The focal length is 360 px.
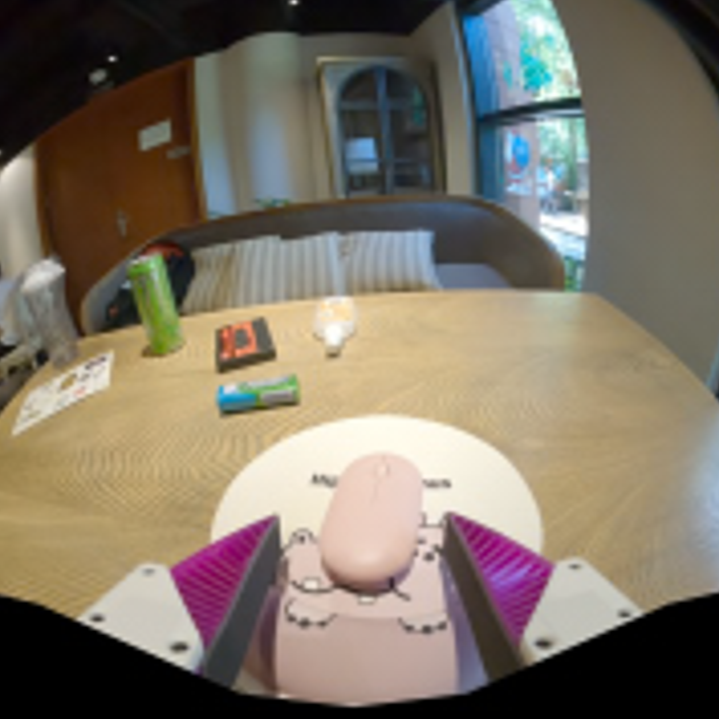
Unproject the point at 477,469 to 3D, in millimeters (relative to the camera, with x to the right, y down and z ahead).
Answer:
(91, 83, 254)

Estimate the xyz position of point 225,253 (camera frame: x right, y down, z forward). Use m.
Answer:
(-0.561, -0.454, 1.383)

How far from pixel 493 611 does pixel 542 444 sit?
0.233 m

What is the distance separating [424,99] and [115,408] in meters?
2.840

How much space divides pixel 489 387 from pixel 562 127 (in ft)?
5.408

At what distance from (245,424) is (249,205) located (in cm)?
275.6

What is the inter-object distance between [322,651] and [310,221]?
1519 millimetres

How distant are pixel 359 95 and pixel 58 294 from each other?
244.7 centimetres

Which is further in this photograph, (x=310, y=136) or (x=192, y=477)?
(x=310, y=136)

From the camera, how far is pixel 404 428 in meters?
0.304

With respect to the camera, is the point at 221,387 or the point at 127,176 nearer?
the point at 221,387

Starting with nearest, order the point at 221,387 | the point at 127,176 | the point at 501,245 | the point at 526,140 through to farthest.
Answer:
the point at 221,387 → the point at 501,245 → the point at 526,140 → the point at 127,176

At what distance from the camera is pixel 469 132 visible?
1.860 meters

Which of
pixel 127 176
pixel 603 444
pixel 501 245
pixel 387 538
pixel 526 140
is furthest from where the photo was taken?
pixel 127 176

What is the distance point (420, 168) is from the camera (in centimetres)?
247.5

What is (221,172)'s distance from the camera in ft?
8.254

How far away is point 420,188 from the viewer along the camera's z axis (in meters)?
2.556

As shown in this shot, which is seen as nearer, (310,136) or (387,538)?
(387,538)

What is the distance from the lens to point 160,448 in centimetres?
30.3

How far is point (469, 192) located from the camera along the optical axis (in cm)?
209.3

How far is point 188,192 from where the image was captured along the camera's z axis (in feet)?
8.555

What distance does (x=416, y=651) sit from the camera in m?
0.131

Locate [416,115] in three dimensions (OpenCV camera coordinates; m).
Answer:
(0.441, -1.894, 2.236)
